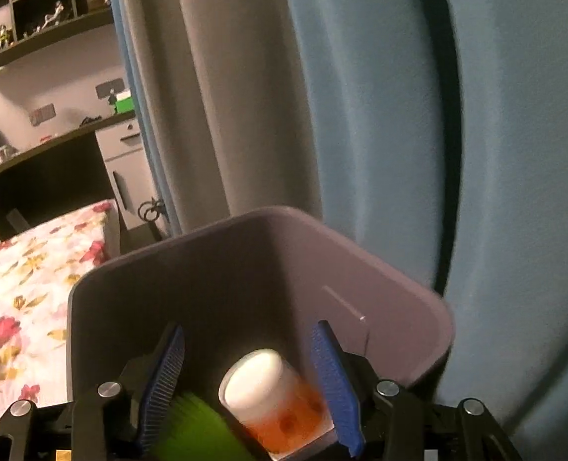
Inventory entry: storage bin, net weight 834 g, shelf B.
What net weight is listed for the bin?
834 g
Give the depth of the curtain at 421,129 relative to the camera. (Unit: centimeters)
15.6 cm.
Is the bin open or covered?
The bin is open at the top.
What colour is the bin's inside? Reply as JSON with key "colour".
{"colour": "dark grey"}
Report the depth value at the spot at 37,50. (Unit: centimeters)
117.1 cm.
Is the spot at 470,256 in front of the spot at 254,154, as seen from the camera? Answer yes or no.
Yes.
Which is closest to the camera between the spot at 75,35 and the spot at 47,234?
The spot at 47,234.
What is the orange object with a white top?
a small bottle or container
